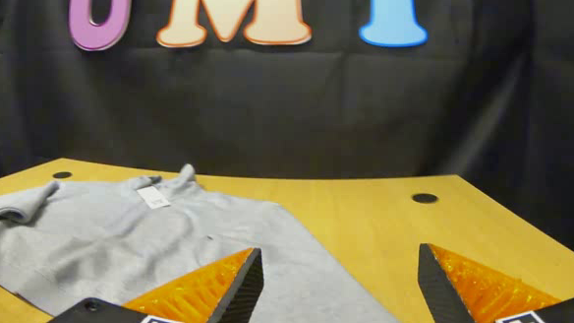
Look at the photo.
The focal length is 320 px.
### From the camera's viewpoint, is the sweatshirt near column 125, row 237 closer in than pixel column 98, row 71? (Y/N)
Y

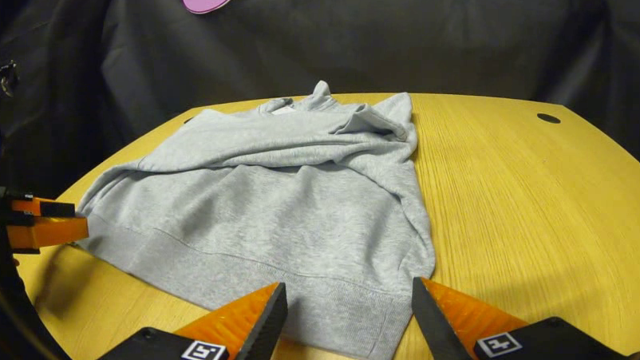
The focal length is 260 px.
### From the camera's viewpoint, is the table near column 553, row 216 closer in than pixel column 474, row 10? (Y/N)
Y

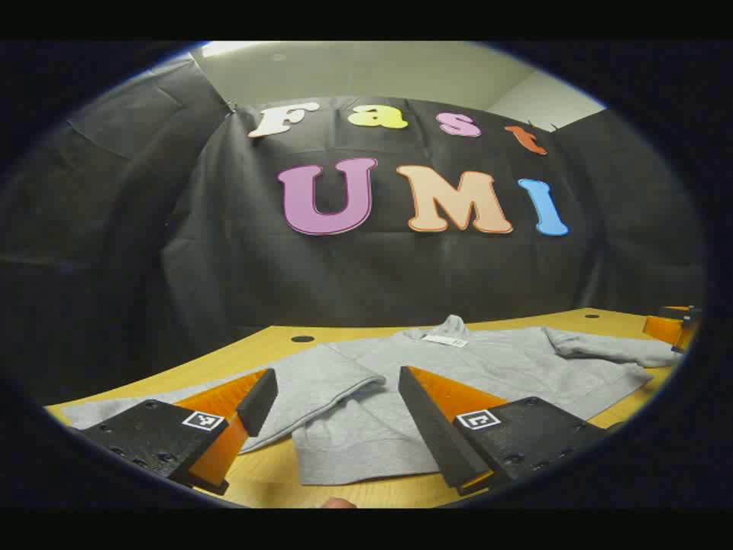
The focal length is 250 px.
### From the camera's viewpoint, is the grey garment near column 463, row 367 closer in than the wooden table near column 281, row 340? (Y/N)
Y

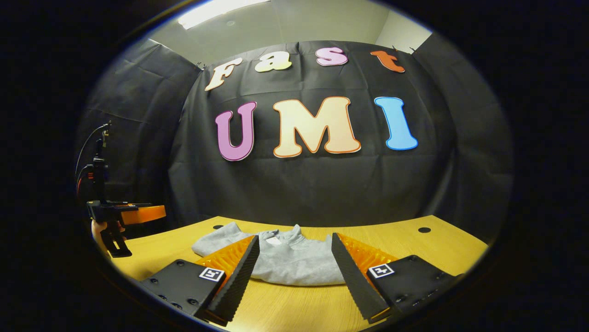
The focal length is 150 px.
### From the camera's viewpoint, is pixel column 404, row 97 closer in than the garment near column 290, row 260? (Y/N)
N

